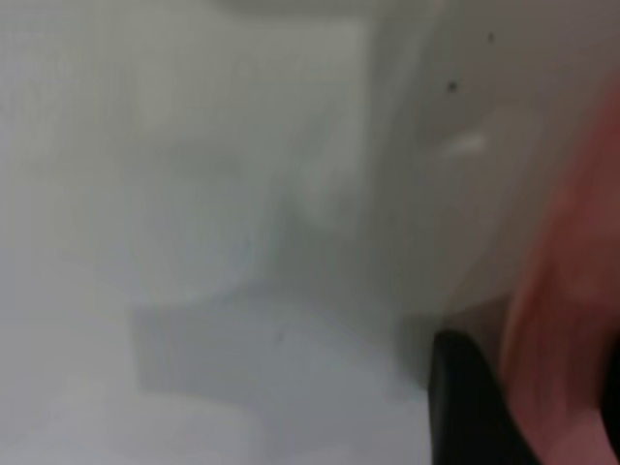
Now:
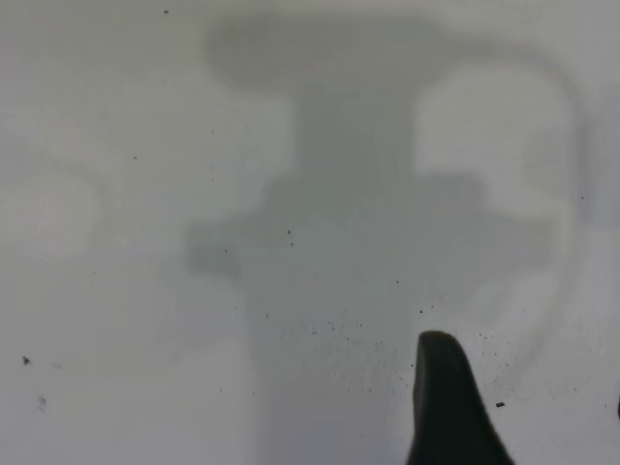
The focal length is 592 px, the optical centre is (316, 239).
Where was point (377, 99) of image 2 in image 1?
out of view
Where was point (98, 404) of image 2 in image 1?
out of view
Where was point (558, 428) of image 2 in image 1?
out of view
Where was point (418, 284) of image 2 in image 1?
out of view
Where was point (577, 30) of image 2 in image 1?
out of view
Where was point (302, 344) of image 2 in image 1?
out of view
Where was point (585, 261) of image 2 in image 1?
out of view
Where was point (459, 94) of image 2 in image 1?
out of view
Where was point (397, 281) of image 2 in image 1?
out of view
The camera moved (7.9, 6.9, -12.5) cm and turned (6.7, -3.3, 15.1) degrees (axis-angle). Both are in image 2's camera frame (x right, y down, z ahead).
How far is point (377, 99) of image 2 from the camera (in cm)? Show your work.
Same point in image 1: out of view, so can't triangulate
Depth ≈ 24.3 cm
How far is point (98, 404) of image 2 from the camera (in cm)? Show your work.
Same point in image 1: out of view, so can't triangulate
Depth ≈ 27.8 cm
